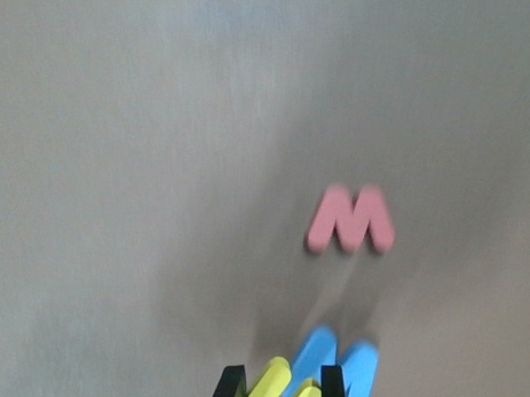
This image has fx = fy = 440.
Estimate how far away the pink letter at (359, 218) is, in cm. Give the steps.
Physical span ≈ 3.2 cm
Opposite edges: (314, 218), (389, 218)
Span in pixels = 389 - 314 = 75 px
Depth = focal length × physical span / span in pixels = 440 × 3.2 / 75 = 18.8 cm
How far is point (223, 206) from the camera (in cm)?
17.6
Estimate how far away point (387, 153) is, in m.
0.188
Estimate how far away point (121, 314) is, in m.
0.172
